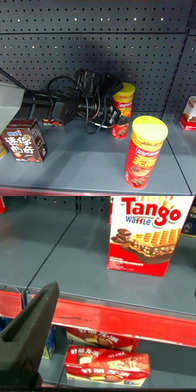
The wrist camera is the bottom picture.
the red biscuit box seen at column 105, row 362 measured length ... 245 mm
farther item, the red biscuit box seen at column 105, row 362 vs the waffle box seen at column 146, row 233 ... The red biscuit box
